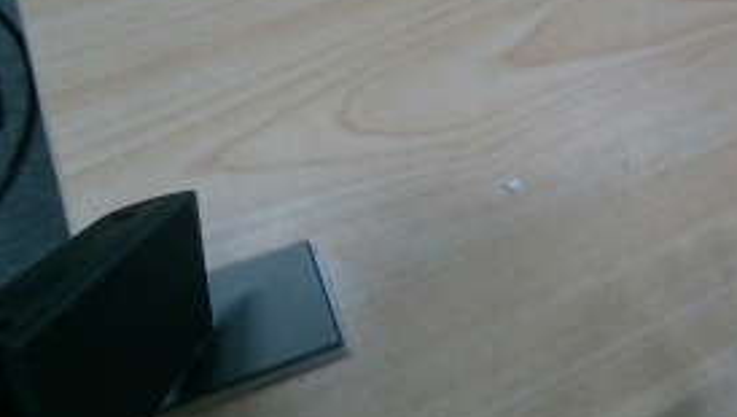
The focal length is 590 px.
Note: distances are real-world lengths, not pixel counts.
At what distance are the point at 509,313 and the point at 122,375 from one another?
6.6 centimetres

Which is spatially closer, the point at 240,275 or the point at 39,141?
the point at 240,275

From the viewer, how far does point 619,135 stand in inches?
4.98

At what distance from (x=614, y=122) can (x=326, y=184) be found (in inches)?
2.63

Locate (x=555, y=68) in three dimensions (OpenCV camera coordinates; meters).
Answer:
(0.045, -0.034, 0.136)

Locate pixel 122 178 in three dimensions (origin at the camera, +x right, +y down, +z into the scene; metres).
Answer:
(-0.050, -0.006, 0.125)

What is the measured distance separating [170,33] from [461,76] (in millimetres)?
70

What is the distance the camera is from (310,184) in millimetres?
123

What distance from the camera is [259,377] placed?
0.339 ft

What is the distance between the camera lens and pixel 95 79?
0.138m

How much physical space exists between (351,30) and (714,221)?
94 mm

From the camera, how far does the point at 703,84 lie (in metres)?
0.133

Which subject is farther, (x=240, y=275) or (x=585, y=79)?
(x=585, y=79)

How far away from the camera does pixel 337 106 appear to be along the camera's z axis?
13.3 cm

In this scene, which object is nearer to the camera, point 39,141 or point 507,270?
point 507,270

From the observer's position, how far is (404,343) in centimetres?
10.7

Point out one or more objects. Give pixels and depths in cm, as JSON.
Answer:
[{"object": "grey plate", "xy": [275, 321], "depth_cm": 10.7}]

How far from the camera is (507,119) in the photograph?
13.0 centimetres
